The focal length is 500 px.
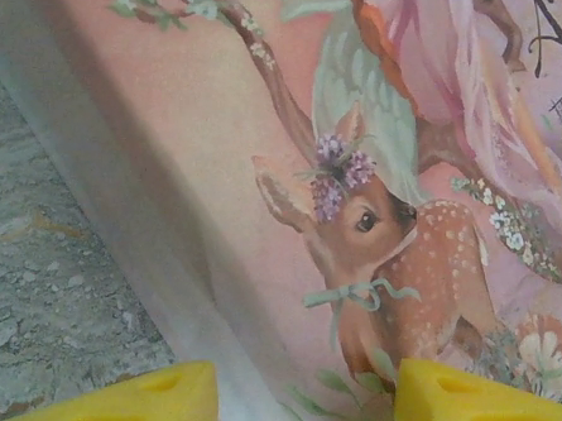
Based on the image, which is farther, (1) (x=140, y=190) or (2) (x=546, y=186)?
(2) (x=546, y=186)

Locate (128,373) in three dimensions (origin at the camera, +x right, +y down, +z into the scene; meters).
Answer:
(-0.046, 0.049, 0.152)

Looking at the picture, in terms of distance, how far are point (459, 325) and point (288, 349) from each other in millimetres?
40

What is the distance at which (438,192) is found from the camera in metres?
0.11

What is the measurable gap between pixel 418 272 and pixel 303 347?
30mm

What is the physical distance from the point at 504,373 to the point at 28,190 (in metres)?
0.14

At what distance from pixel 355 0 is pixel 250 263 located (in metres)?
0.06

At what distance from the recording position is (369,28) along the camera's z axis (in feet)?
0.34

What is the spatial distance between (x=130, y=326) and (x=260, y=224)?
0.09 m

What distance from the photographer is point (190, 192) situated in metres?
0.08

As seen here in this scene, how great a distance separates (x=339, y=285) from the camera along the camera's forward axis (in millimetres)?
91

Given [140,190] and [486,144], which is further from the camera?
[486,144]

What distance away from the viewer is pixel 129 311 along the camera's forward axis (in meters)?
0.15

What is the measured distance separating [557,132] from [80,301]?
145 mm

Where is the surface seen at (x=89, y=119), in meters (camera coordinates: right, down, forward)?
(-0.038, -0.018, 0.099)

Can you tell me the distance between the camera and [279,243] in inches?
3.40

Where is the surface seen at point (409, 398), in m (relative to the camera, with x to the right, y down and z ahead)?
(0.022, 0.032, 0.083)

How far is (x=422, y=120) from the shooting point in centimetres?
10.7

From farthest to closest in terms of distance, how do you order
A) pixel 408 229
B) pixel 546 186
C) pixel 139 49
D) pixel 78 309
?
1. pixel 78 309
2. pixel 546 186
3. pixel 408 229
4. pixel 139 49

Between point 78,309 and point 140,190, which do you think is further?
point 78,309

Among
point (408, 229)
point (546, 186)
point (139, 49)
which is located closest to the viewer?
point (139, 49)

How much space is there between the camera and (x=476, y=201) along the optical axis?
0.369 ft

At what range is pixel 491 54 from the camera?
0.12 metres
